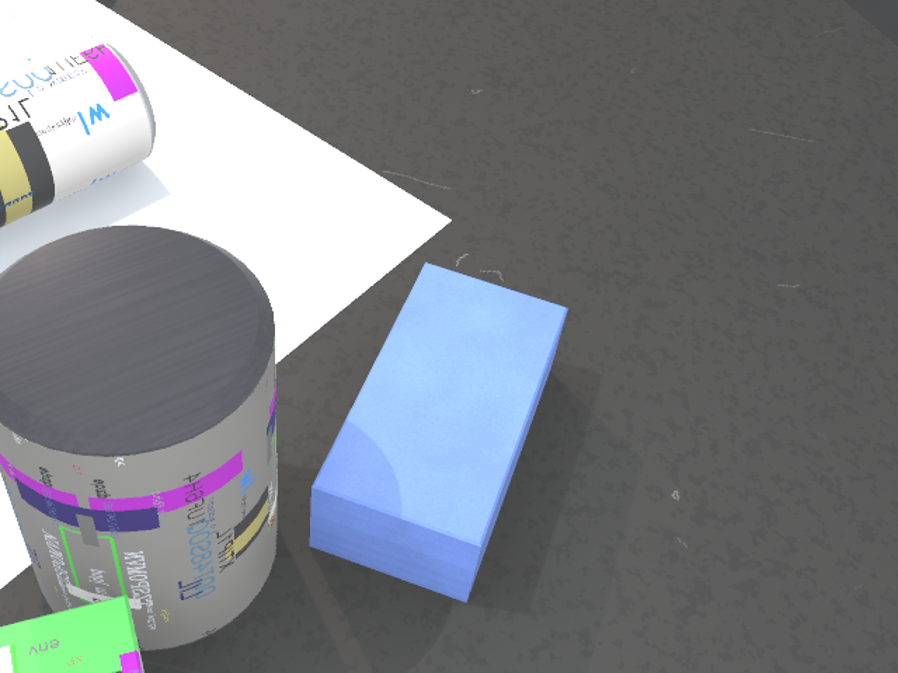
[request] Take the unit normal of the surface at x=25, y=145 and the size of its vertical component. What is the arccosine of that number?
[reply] 54°
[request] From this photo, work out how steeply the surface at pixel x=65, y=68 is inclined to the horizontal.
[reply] 7°
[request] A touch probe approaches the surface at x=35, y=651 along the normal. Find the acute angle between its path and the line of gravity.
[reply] 0°
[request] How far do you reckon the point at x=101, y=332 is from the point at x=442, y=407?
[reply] 4.9in
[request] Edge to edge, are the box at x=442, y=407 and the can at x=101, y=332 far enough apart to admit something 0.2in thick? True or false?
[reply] True
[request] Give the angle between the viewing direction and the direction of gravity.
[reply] 41°
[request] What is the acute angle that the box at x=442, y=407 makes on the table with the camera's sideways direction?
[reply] 71°
